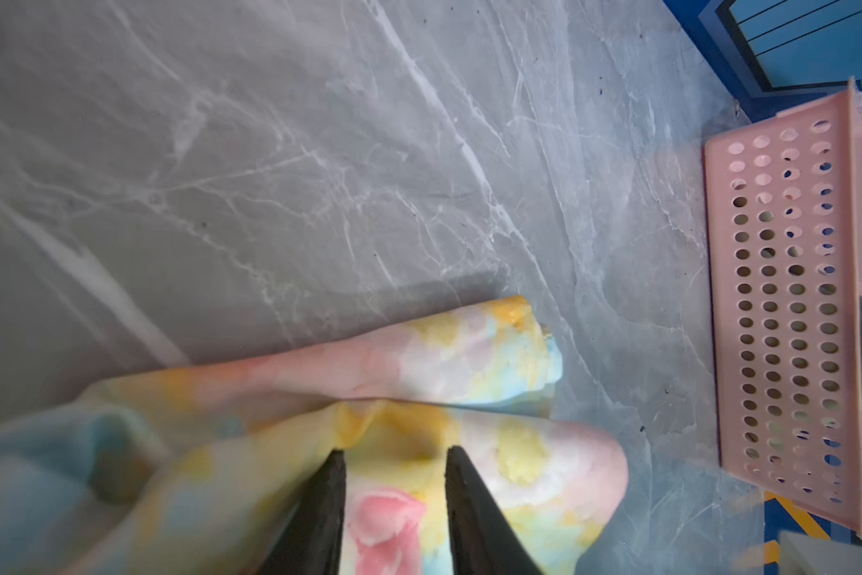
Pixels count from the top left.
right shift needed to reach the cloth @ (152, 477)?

No

